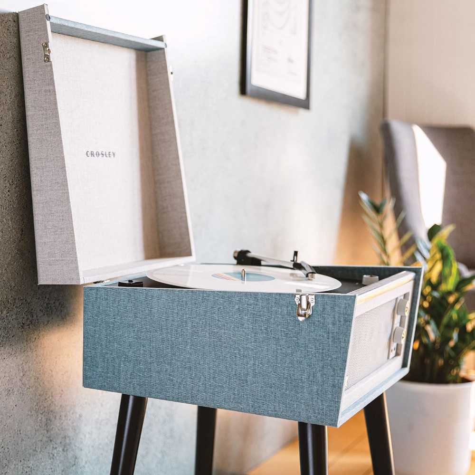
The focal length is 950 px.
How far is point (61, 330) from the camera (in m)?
1.50
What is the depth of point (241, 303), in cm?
129.3
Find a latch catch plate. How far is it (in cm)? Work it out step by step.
Location: (304, 304)
Edge pixels: (302, 321), (304, 293)
Size in the image = √((304 - 302)² + (321 - 293)²) = 28 px
Physical size ≈ 3.7 cm
Depth = focal length × physical size / size in the image = 950 × 3.7 / 28 = 125.5 cm
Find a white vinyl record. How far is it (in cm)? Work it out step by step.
Location: (235, 278)
Edge pixels: (147, 274), (340, 284)
Size in the image = √((340 - 147)² + (284 - 274)²) = 193 px
Physical size ≈ 29.4 cm
Depth = focal length × physical size / size in the image = 950 × 29.4 / 193 = 144.7 cm
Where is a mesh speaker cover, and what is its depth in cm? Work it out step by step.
Location: (370, 341)
Edge pixels: (350, 387), (389, 300)
Size in the image = √((389 - 350)² + (387 - 300)²) = 95 px
Physical size ≈ 14.0 cm
Depth = focal length × physical size / size in the image = 950 × 14.0 / 95 = 140.0 cm
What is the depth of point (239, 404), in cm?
130.2
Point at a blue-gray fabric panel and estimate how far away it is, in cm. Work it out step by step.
Location: (220, 349)
Edge pixels: (85, 334), (345, 363)
Size in the image = √((345 - 85)² + (363 - 334)²) = 262 px
Physical size ≈ 36.1 cm
Depth = focal length × physical size / size in the image = 950 × 36.1 / 262 = 130.9 cm
